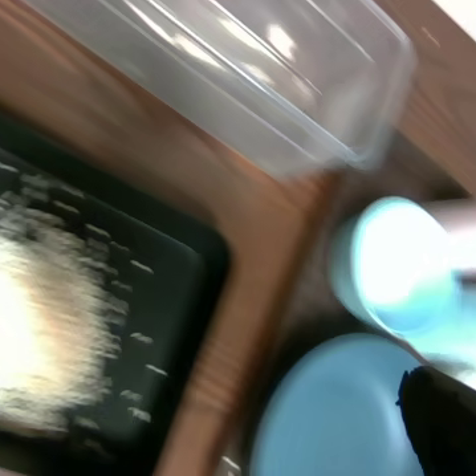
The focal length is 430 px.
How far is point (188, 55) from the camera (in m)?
0.278
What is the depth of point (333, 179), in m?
0.412
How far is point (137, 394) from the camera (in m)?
0.312
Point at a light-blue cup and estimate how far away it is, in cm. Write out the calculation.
Position in the image: (391, 276)
Endpoints: (356, 217), (436, 324)
Span in the image = sqrt((436 - 356)^2 + (324 - 217)^2) = 134 px
Real span: about 12.2 cm
Distance from the camera = focal length * real span / span in the image = 430 * 12.2 / 134 = 39.1 cm
